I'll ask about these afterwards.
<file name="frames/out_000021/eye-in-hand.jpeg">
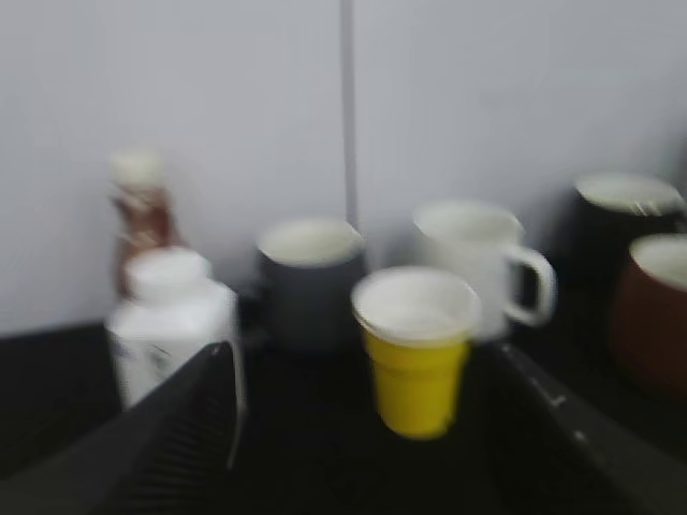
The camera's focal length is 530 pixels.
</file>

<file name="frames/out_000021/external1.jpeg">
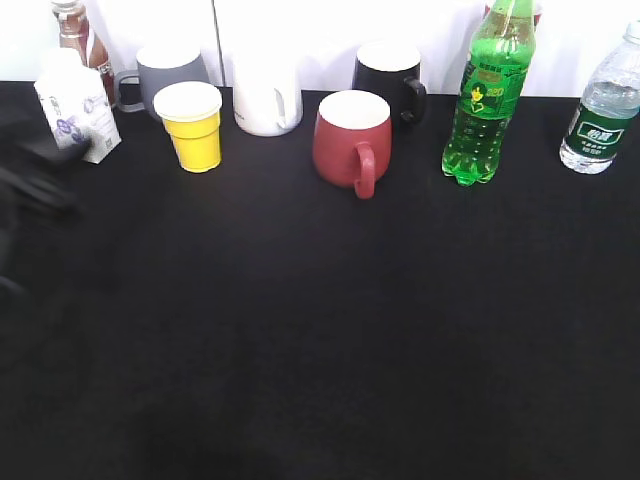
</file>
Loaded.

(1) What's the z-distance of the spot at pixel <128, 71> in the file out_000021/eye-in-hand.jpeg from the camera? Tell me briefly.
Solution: 44cm.
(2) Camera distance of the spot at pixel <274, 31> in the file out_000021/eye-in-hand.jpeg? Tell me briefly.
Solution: Approximately 45cm.
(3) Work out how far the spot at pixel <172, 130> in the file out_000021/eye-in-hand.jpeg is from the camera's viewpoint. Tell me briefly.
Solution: Roughly 47cm.
